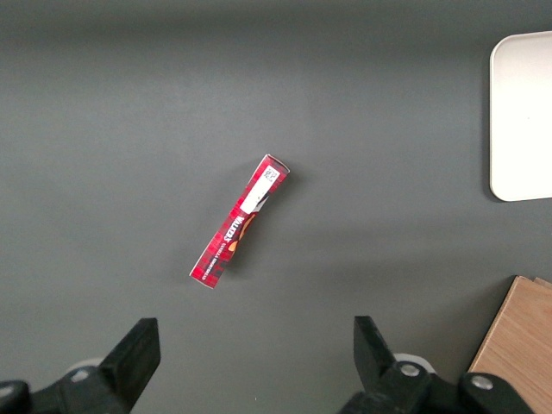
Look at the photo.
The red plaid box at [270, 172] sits forty-seven centimetres from the camera.
